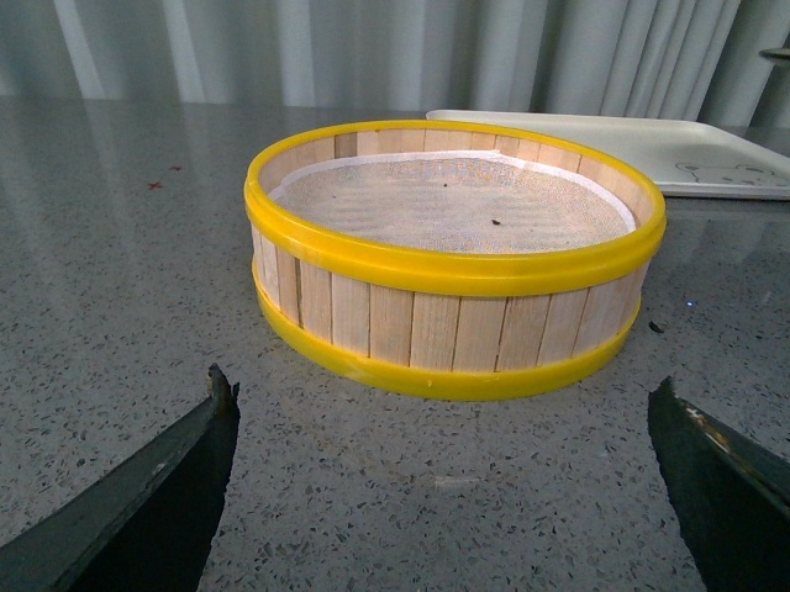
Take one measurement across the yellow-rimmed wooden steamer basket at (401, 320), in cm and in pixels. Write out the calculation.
True size ≈ 17.7 cm
Edge pixels: (254, 246), (644, 274)
Size in the image = √((644 − 254)² + (274 − 246)²) = 391 px
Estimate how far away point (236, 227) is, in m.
0.347
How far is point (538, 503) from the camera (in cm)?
16.8
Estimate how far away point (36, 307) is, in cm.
25.3
